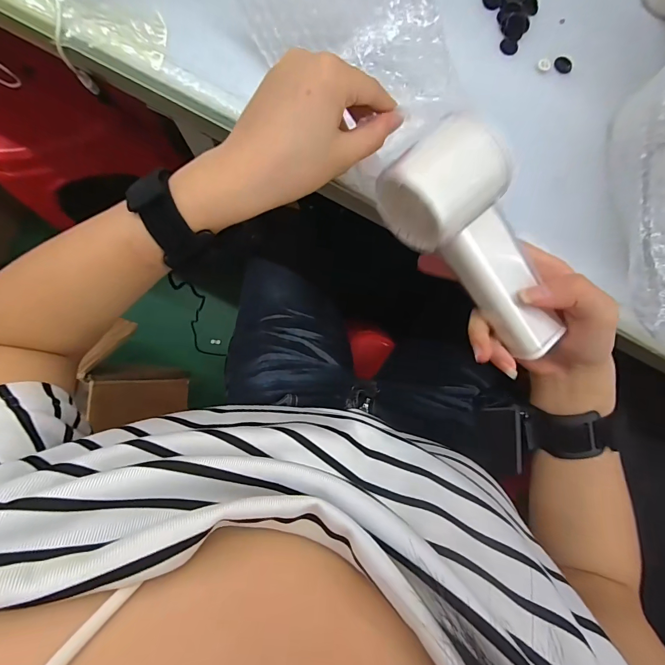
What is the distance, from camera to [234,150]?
0.21m

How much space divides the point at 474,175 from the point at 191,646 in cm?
24.1

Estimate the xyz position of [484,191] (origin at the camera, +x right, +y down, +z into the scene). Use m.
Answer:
(0.085, -0.078, 0.206)

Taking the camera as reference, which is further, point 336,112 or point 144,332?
point 144,332

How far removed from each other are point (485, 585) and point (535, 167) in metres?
0.31

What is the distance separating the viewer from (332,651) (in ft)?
0.42

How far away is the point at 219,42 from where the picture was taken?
28.4cm

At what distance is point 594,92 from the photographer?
1.007 ft

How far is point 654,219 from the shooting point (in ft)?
0.81

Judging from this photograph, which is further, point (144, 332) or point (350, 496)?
point (144, 332)

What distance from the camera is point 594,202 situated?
0.29 metres

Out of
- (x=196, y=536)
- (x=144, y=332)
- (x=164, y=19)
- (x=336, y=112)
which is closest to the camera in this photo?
(x=196, y=536)

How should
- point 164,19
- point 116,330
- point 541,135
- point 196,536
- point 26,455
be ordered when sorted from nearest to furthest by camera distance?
point 196,536, point 26,455, point 164,19, point 541,135, point 116,330

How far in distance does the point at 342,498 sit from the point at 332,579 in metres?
0.03

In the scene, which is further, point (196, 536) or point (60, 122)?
point (60, 122)

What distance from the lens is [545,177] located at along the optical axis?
0.31 meters

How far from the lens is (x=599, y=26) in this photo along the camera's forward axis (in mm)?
317

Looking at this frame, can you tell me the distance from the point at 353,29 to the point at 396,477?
0.29m

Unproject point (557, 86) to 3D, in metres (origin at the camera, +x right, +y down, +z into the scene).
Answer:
(0.188, -0.206, 0.309)

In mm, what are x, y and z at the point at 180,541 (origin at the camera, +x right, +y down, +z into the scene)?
(-58, 79, 141)

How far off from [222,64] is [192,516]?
31.5 cm

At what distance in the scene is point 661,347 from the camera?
0.998 feet

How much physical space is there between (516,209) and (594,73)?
5.07 inches
